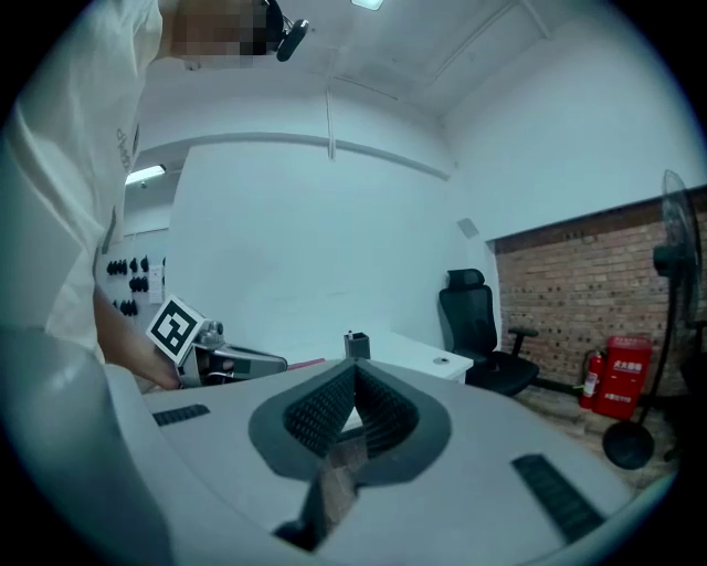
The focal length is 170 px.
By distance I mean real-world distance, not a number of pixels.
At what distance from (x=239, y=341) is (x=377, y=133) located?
5.945 feet

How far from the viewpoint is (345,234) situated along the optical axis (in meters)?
1.017

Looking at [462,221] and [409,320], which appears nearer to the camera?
[409,320]

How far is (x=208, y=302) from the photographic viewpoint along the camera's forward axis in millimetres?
716

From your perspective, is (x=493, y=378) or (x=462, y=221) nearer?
(x=493, y=378)

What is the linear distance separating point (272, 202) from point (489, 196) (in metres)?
1.815

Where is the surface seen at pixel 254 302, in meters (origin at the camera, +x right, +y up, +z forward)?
(-0.530, -0.109, 0.807)

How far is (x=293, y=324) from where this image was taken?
871mm

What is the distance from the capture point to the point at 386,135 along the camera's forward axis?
1168mm

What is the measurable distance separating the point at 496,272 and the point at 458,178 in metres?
1.044

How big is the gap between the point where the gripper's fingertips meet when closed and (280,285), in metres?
0.853

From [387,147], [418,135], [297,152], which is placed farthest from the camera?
[418,135]

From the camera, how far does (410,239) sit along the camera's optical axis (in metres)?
1.204

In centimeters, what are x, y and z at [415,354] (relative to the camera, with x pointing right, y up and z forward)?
(27.1, -32.0, 67.9)

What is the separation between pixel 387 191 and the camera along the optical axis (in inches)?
45.89

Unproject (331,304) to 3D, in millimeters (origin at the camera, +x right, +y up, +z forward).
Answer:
(-131, -132, 955)

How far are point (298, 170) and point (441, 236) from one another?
4.045 feet

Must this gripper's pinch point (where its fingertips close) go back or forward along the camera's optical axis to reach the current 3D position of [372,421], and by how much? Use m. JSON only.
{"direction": "back", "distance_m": 0.024}

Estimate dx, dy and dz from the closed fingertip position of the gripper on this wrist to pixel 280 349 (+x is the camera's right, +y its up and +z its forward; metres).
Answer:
(-0.400, -0.319, 0.726)

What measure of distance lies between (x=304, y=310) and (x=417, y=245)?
3.056 ft

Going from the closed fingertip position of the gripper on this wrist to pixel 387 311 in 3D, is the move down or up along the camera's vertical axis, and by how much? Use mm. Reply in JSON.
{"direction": "down", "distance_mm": 141}

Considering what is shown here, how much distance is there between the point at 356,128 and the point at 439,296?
149.6 centimetres

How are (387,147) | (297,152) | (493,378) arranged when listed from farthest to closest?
(387,147), (297,152), (493,378)

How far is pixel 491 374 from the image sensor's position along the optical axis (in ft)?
2.645

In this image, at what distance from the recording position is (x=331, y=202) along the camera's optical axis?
1.002m

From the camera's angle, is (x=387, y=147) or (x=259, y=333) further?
(x=387, y=147)

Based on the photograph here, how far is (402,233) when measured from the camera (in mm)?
1181
